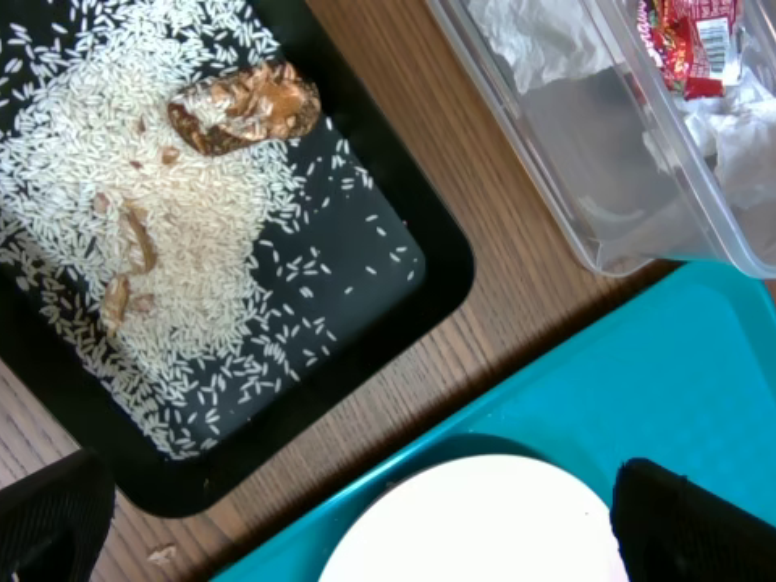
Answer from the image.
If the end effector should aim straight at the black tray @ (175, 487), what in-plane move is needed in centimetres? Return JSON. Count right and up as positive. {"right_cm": -8.8, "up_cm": -11.5}
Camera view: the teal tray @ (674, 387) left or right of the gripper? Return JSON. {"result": "right"}
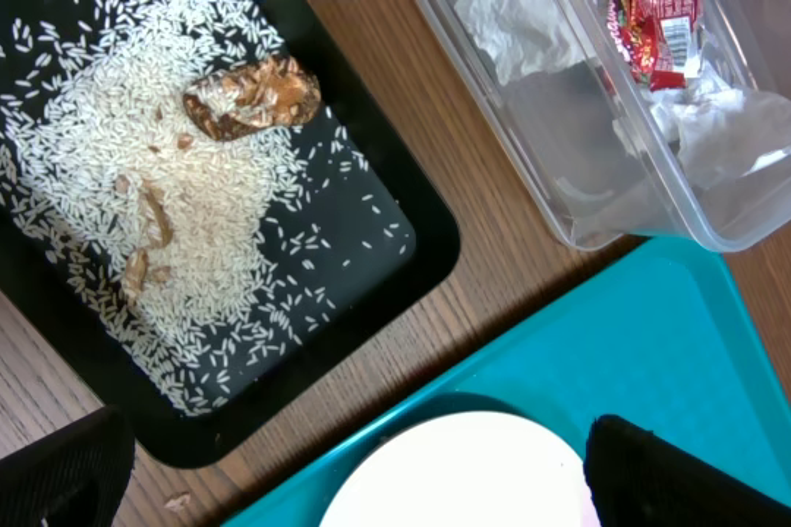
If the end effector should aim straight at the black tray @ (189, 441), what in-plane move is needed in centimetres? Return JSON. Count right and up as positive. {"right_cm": -8.7, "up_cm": -11.4}
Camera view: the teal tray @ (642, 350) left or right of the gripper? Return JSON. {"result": "right"}
